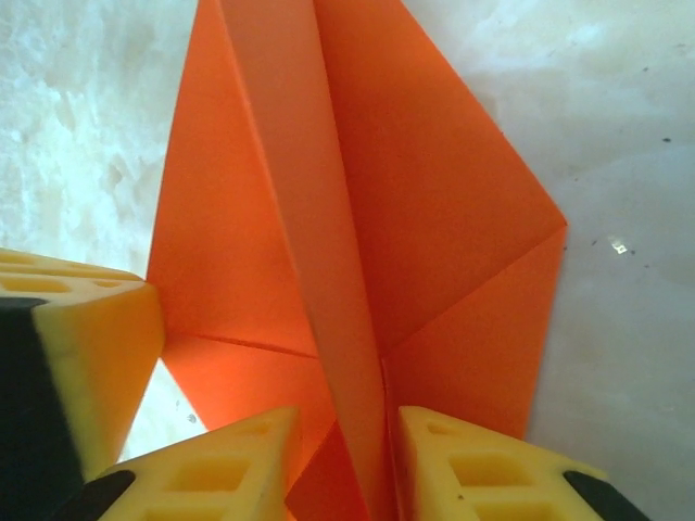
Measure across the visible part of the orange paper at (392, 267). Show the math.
Actual span ~ 9.1 cm
Edges: (156, 228), (552, 294)
Span in the image = sqrt((552 - 156)**2 + (294 - 228)**2) = 401 px
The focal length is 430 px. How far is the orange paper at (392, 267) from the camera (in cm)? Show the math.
Depth = focal length * actual span / span in the image = 430 * 9.1 / 401 = 9.8 cm
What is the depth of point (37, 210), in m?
0.244
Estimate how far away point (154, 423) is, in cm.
17.5
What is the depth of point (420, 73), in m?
0.092
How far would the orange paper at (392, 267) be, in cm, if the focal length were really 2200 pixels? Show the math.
Depth = focal length * actual span / span in the image = 2200 * 9.1 / 401 = 49.9 cm
